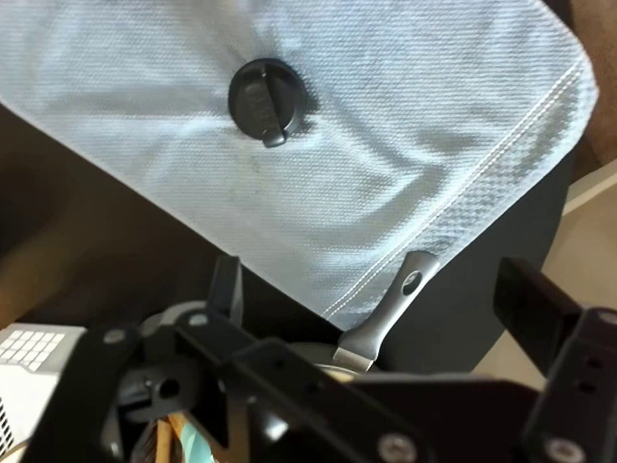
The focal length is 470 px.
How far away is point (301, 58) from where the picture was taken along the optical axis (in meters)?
0.479

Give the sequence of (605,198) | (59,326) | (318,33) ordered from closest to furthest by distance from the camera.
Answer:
(318,33), (59,326), (605,198)

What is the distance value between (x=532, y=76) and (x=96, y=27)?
444 millimetres

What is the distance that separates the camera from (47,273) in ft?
1.898

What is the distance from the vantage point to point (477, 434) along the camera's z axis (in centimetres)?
8.5

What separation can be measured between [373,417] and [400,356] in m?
0.599

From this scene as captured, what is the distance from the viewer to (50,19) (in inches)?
18.03

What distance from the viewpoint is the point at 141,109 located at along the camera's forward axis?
1.634 feet

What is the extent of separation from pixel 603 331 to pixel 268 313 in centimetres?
51.9

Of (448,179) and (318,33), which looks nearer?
(318,33)

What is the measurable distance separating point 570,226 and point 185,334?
144.9 centimetres

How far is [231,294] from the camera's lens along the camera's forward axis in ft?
0.437

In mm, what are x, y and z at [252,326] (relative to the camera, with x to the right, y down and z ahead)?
(-74, 127, 623)

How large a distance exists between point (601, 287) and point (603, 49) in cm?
63.6

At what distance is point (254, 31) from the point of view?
466 millimetres

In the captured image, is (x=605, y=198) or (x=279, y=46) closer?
(x=279, y=46)

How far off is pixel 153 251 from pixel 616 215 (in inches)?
47.91

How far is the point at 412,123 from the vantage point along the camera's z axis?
50.8 centimetres

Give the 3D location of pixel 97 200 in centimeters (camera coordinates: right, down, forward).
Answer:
(-24.8, -3.7, 54.1)

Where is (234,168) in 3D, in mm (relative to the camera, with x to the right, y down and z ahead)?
(-84, -71, 527)

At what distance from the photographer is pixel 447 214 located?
0.554 metres

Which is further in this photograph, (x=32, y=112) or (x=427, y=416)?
(x=32, y=112)

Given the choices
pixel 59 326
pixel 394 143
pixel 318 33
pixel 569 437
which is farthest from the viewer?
pixel 59 326
